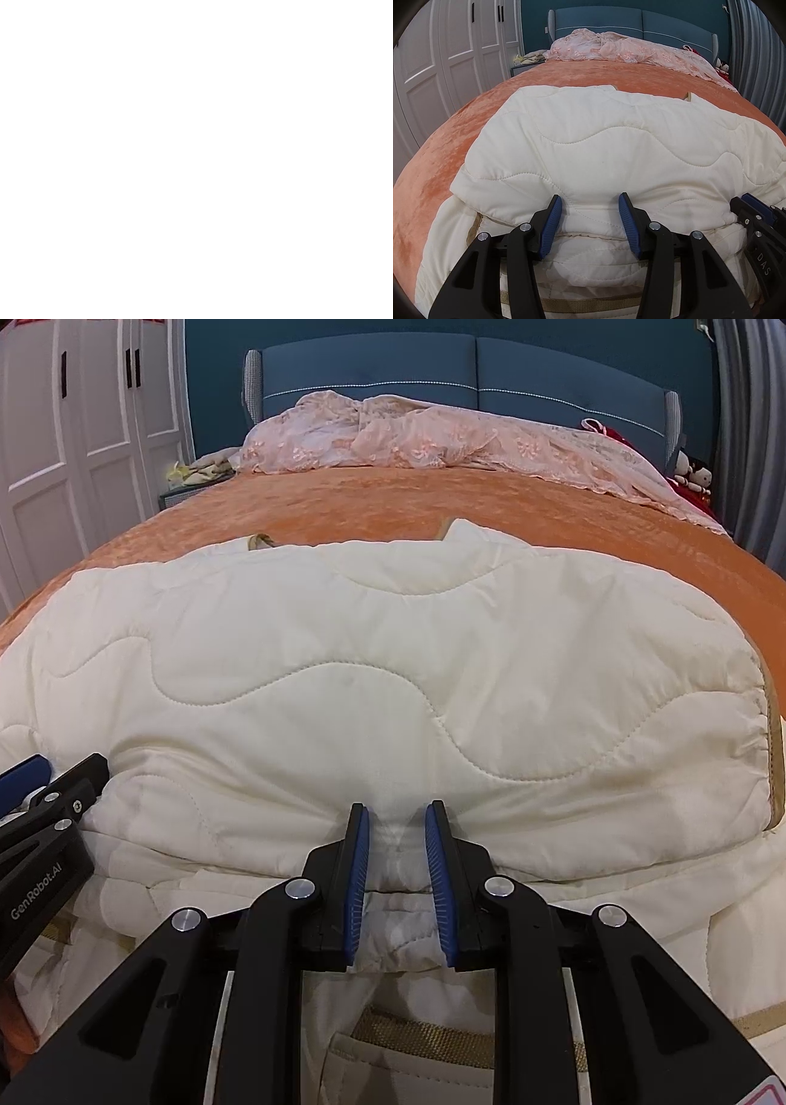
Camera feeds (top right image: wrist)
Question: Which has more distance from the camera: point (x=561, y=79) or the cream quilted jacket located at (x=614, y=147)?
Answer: Point (x=561, y=79).

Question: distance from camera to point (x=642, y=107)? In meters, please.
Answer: 0.147 m.

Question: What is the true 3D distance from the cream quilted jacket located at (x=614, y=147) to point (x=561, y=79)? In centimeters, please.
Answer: 45.2 cm.

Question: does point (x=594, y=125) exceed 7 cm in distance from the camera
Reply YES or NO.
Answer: YES.

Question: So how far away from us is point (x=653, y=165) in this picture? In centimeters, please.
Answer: 11.5 cm.

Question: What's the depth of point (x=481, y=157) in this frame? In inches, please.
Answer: 4.5 in.

